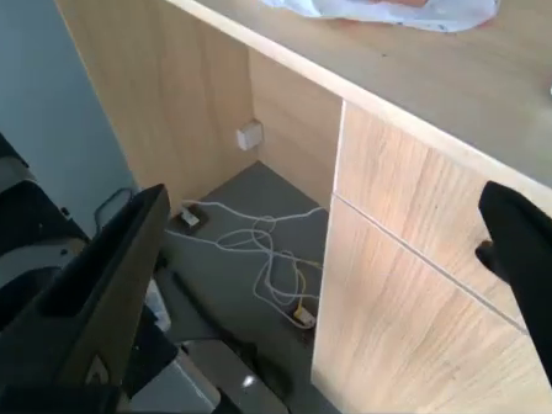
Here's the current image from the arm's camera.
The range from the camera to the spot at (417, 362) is 551 mm.
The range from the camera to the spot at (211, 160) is 1482 mm.
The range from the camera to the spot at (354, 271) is 524 mm.
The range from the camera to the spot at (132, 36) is 1042 mm.
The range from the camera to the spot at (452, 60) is 338 mm.
